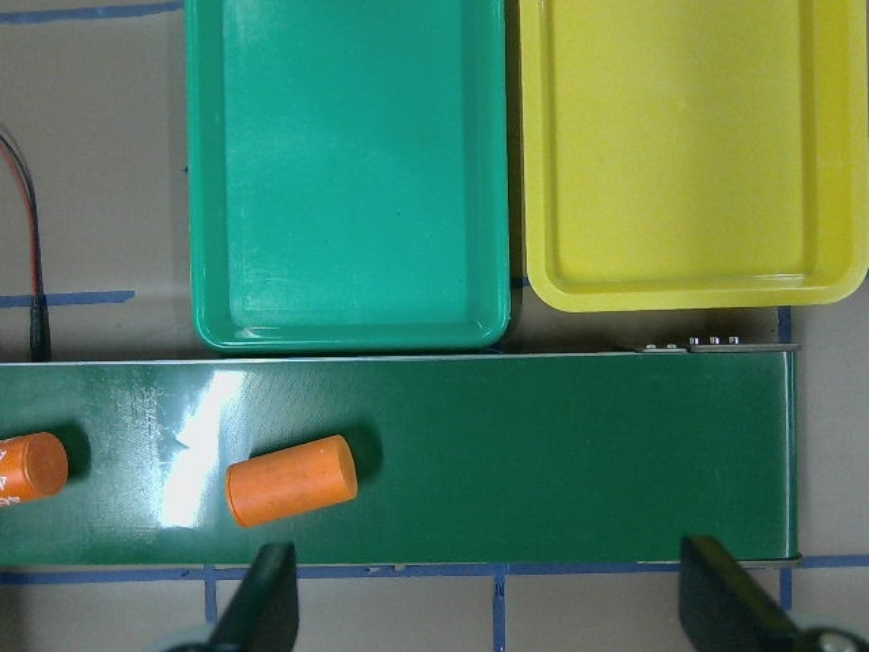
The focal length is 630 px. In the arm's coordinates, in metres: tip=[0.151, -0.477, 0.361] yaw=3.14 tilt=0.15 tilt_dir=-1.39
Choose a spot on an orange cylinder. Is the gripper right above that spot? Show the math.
Orange cylinder: pixel (293, 481)
Going straight down, the gripper lands at: (468, 420)
Gap right in the picture ≈ -0.122 m
Gap up in the picture ≈ -0.037 m
Picture right, in the arm's axes = (cos(yaw), sin(yaw)) = (cos(3.14), sin(3.14)) = (-1.000, 0.002)
Picture up, in the arm's axes = (-sin(yaw), cos(yaw)) = (-0.002, -1.000)
Move = gap right × picture right + gap up × picture up = -0.122 × (-1.000, 0.002) + (-0.037) × (-0.002, -1.000) = (0.122, 0.037) m
New position = tip + move = (0.151, -0.477) + (0.122, 0.037) = (0.273, -0.440) m
Length of the move = √(0.122² + 0.037²) = 0.127 m
Lined up (within 0.02 m)? 0.127 ≥ 0.02, so no
